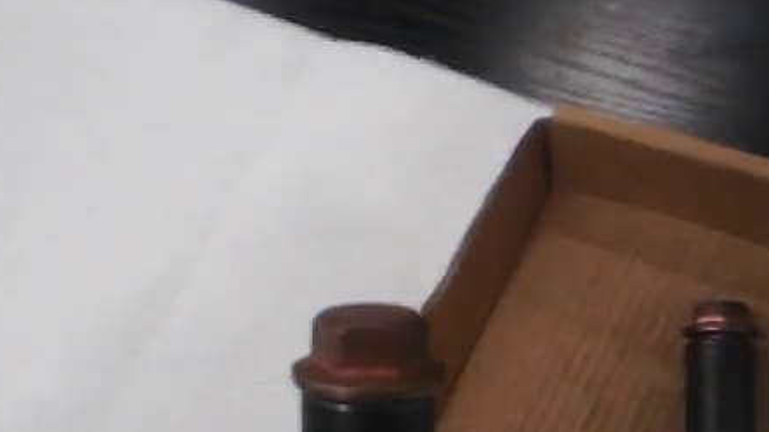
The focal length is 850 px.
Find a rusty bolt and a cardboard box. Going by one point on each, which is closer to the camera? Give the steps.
Rusty bolt: pixel (370, 347), depth ≈ 10.5 cm
Cardboard box: pixel (613, 222), depth ≈ 27.4 cm
Comparison: 10.5 < 27.4
Closer: rusty bolt
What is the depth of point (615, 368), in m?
0.259
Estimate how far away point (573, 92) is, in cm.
29.3
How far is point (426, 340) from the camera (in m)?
0.109
